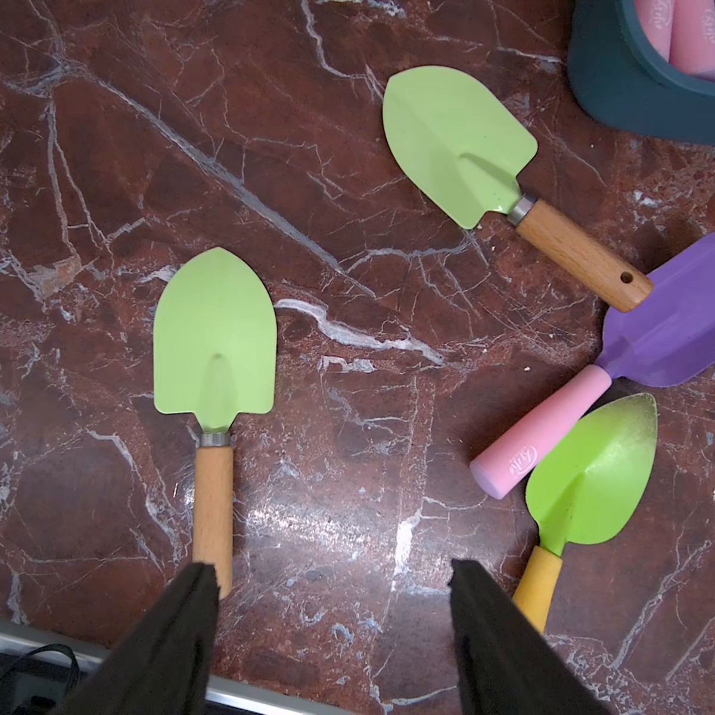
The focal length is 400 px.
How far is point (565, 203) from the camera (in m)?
0.26
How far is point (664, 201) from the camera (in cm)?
26.3
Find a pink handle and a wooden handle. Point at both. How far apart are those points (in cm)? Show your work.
Pink handle: pixel (510, 457), depth ≈ 23.8 cm
Wooden handle: pixel (609, 276), depth ≈ 23.0 cm
Offset in the image plane ≈ 11.3 cm
Depth offset = 23.8 - 23.0 = 0.8 cm
Distance = √(offset in the image plane² + depth offset²) = √(11.3² + 0.8²) = 11.3 cm
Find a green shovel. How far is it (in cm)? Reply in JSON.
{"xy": [216, 329], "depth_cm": 25.0}
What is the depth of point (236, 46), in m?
0.25
